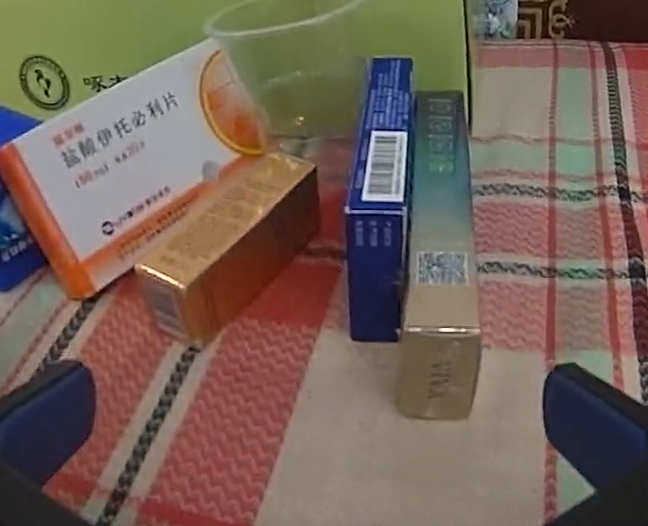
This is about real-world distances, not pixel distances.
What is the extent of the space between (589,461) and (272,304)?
16.1 cm

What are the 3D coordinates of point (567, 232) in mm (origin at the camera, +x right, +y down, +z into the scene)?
(98, -11, 272)

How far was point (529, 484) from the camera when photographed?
18.6 centimetres

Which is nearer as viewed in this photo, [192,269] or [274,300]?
[192,269]

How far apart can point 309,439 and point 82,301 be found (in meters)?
0.113

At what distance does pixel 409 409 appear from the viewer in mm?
208

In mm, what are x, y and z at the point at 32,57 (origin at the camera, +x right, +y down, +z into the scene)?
(-161, -111, 352)

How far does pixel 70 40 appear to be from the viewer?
33.8cm

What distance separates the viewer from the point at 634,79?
1.172 feet

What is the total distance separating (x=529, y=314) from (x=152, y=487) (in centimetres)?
13.9

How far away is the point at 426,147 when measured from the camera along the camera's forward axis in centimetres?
26.1

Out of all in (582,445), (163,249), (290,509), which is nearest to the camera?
(582,445)

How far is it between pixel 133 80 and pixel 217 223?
0.077 meters

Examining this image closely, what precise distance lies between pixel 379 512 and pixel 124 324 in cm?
12.1

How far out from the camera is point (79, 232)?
254 millimetres

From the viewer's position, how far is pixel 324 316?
0.250 m

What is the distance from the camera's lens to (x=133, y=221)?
268 mm

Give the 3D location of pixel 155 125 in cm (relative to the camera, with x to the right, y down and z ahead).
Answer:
(-6.9, -5.5, 27.7)

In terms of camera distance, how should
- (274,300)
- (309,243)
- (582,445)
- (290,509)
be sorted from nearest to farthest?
(582,445), (290,509), (274,300), (309,243)

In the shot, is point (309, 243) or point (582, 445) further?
point (309, 243)

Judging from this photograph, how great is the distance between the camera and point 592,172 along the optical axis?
0.977 feet

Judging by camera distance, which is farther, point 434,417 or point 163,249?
point 163,249

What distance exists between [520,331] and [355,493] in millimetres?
84
